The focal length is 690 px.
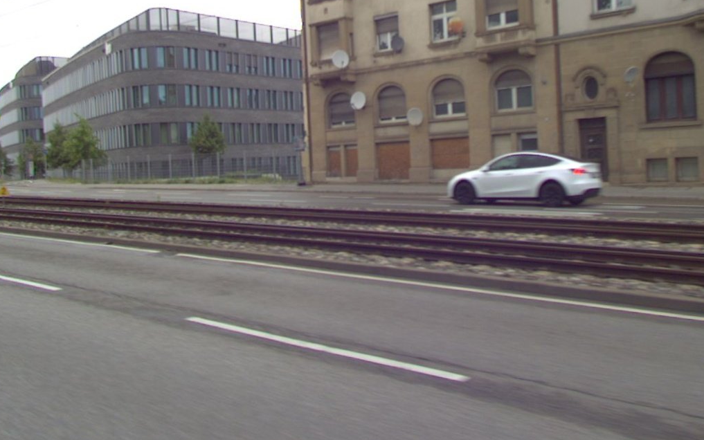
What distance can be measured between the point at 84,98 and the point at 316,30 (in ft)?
162

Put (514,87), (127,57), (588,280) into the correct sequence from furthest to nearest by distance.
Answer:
(127,57) > (514,87) > (588,280)

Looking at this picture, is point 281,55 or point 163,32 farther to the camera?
point 281,55

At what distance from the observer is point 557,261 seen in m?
10.2

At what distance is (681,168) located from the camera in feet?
86.2

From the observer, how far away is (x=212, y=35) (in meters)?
73.8

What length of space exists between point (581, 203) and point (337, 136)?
61.7 feet

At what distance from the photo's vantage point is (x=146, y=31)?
69.3 m

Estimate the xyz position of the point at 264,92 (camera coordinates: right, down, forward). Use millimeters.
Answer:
(-9663, -13757, 75315)

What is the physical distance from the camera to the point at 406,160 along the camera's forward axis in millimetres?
34052

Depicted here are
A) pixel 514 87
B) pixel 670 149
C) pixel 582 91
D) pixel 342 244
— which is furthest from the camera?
pixel 514 87

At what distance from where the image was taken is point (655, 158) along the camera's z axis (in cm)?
2648

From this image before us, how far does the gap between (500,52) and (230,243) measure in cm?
2015

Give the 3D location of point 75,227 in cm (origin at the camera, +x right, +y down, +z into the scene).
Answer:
(-692, 18, 1714)

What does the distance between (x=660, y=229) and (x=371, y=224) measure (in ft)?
19.3

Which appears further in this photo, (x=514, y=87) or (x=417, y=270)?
(x=514, y=87)

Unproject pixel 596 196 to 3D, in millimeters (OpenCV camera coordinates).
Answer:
(6746, -633, 19298)

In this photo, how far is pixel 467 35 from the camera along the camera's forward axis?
3098cm

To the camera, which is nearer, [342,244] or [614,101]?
[342,244]

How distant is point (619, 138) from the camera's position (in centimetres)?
2720

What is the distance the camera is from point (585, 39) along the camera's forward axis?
90.6 ft

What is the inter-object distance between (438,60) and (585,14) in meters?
7.05

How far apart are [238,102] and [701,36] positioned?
54056 millimetres
